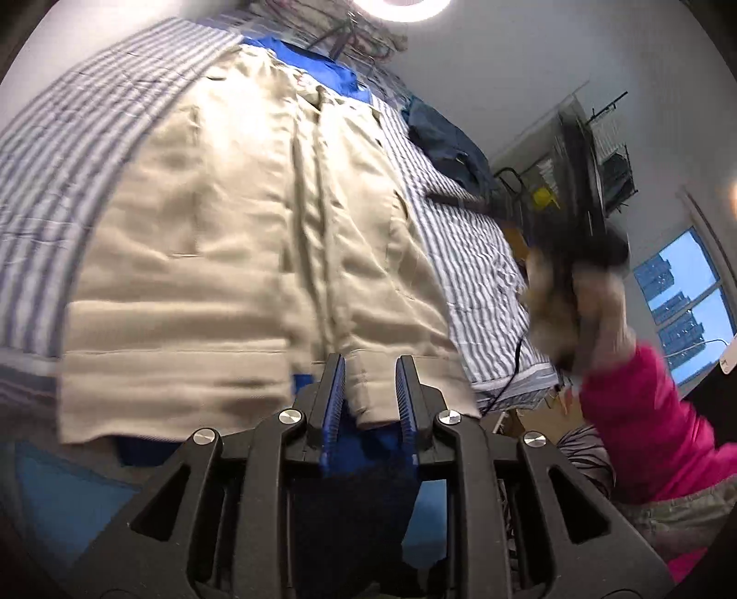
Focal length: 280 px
### Let me check the distance from the spot at pixel [269, 281] to the spot at pixel [200, 79].
Options: 6.5 inches | 20.4 inches | 3.7 inches | 11.5 inches
11.5 inches

### is the spot at pixel [313, 442] nearer to camera compared to the spot at pixel [249, 197]
Options: Yes | No
Yes

### How far is the spot at pixel [485, 129] from the spot at pixel [249, 197]?
Options: 93.6 inches | 54.6 inches
93.6 inches

### Figure out the depth difference between the spot at pixel [269, 281] and the closer spot at pixel [177, 469]
Options: 3.1 inches | 5.6 inches
5.6 inches

### Is it more than 60 inches from the camera to the spot at pixel [485, 129]?
Options: Yes | No
Yes

### What is the direct line distance between the spot at pixel [313, 442] and the spot at pixel [177, 469]?
Options: 0.8 inches | 1.6 inches | 3.2 inches | 0.4 inches
1.6 inches

